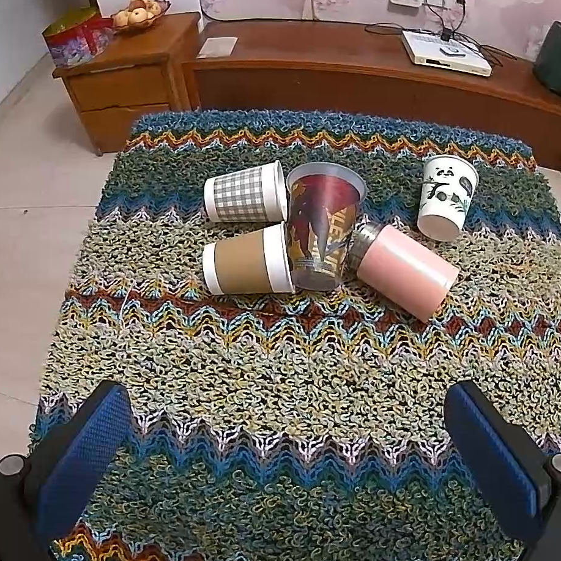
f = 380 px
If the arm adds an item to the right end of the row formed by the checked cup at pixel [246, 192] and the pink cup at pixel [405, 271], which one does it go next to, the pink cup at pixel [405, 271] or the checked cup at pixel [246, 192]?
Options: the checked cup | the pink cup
the pink cup
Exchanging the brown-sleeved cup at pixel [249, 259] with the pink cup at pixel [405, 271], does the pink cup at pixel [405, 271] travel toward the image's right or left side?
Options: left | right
left
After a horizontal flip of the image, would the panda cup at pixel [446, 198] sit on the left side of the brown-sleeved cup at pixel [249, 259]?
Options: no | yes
yes
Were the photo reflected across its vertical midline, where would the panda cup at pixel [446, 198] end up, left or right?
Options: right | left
left
